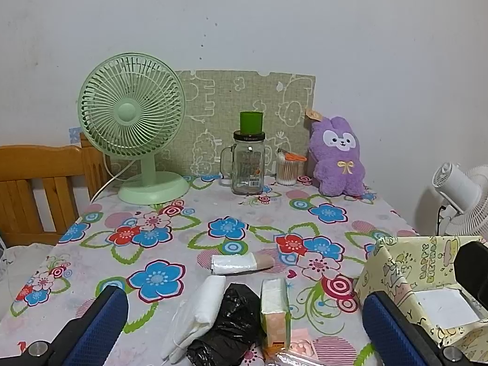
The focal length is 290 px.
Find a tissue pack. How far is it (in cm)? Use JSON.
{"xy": [276, 312], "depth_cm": 24.0}
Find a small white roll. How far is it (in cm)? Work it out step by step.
Position in the image: (238, 264)
Opposite edges: (211, 266), (274, 260)
Span in pixels = √((274 − 211)² + (266 − 260)²) = 63 px
Physical span ≈ 9.3 cm
Distance = focal length × physical span ÷ span in pixels = 290 × 9.3 ÷ 63 = 42.8 cm
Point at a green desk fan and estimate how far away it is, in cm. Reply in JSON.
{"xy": [134, 123], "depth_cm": 49.7}
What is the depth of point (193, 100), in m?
0.71
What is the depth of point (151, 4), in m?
0.58
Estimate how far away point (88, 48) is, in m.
0.61
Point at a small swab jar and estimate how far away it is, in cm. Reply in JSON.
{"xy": [289, 169], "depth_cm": 72.2}
